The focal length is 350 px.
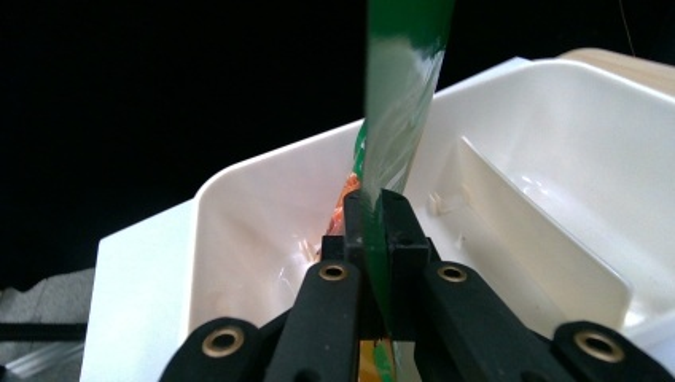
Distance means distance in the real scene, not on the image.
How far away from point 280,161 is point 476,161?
0.129 m

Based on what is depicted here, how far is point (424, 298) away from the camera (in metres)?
0.069

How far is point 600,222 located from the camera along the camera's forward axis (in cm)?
21.0

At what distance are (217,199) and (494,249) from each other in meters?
0.176

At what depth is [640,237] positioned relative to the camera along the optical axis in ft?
0.623

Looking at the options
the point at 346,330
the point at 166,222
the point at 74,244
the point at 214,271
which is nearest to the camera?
the point at 346,330

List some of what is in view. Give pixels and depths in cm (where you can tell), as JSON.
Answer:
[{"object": "green packet", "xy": [398, 88]}, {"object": "tray", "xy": [557, 159], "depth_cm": 22.8}]

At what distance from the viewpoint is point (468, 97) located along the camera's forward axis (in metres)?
0.231

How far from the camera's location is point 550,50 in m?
1.118

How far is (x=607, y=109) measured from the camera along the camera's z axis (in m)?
0.183

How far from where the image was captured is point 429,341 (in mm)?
69

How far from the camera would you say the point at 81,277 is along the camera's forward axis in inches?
48.33

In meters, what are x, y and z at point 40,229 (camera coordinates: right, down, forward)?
(-0.796, 0.106, 0.922)

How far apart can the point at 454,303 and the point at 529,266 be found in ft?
0.581

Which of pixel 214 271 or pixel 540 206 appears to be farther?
pixel 540 206

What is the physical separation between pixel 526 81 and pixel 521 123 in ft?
0.098

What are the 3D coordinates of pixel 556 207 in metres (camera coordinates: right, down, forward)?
(0.147, 0.011, 0.231)

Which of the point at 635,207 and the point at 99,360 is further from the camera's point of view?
the point at 99,360
